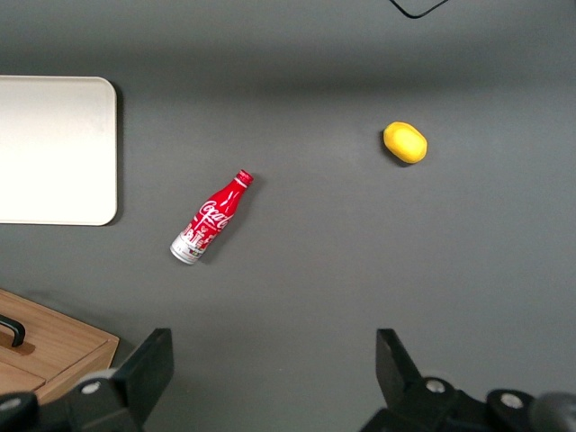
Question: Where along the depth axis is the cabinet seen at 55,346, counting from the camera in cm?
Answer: around 57.4 centimeters

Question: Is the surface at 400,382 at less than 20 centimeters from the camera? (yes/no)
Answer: yes

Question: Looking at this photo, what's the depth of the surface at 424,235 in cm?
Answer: around 65.0 centimeters

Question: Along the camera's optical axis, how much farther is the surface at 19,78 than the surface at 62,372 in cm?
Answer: around 10.3 centimeters

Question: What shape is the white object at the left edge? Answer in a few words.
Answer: Rectangular with rounded corners

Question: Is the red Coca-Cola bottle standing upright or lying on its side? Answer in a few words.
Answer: Lying on its side

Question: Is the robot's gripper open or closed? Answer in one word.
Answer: Open

